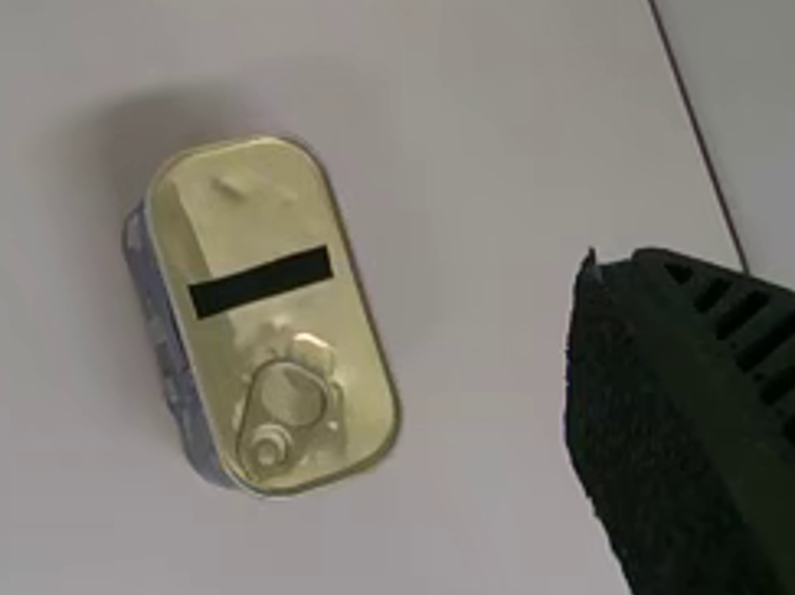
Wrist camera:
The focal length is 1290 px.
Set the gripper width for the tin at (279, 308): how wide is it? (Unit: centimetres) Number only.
6.1
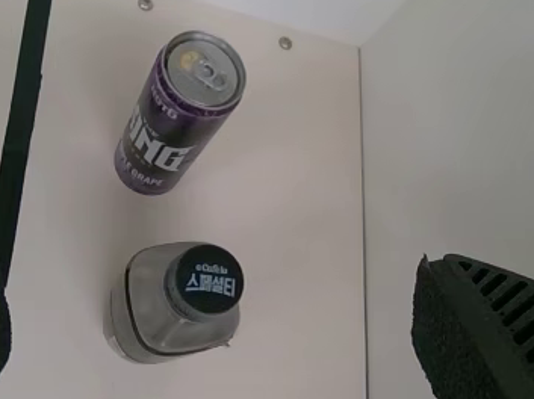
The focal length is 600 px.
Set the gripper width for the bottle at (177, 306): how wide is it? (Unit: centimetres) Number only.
6.6
